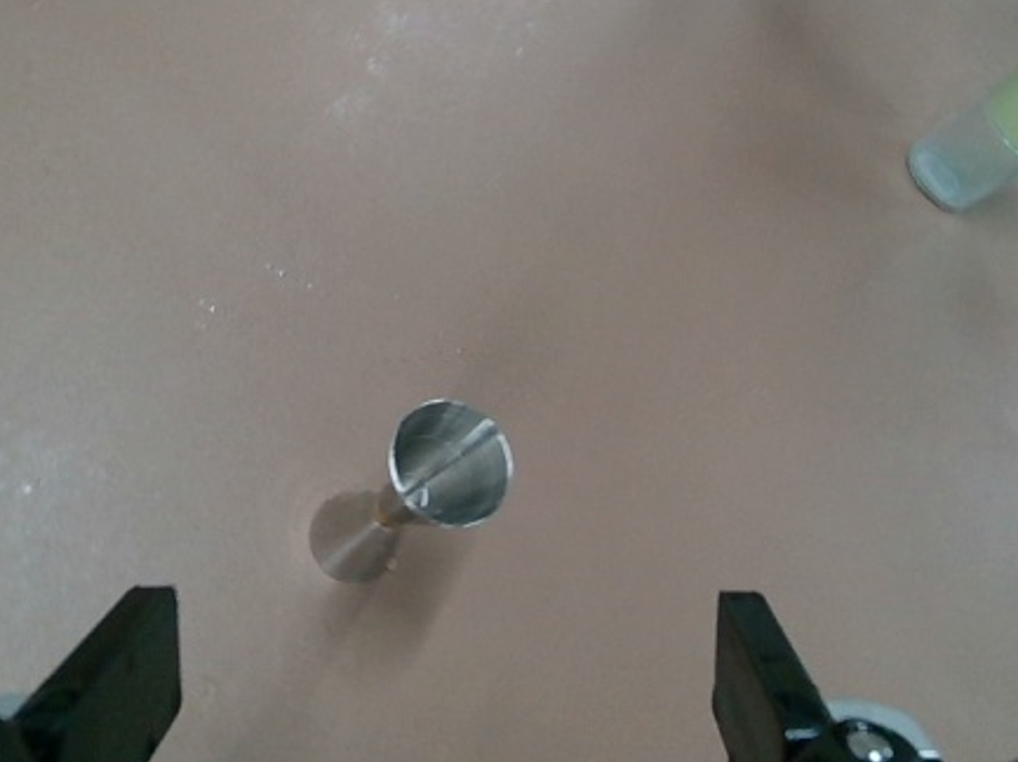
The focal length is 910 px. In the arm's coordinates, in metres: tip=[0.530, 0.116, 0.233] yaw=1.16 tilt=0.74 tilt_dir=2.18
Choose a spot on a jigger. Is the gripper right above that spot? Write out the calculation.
Jigger: at (367, 520)
Spot straight below the gripper: (221, 708)
Error right in the image ≈ 0.055 m
Error up in the image ≈ 0.081 m
Image right, in the arm's axes = (cos(yaw), sin(yaw)) = (cos(1.16), sin(1.16)) = (0.399, 0.917)
Image up, in the arm's axes = (-sin(yaw), cos(yaw)) = (-0.917, 0.399)
Move = error right × image right + error up × image up = 0.055 × (0.399, 0.917) + 0.081 × (-0.917, 0.399) = (-0.052, 0.083) m
Target = tip + move = (0.530, 0.116) + (-0.052, 0.083) = (0.478, 0.199) m
Length of the move = √((-0.052)² + 0.083²) = 0.098 m
Lined up (within 0.02 m)? 0.098 ≥ 0.02, so no
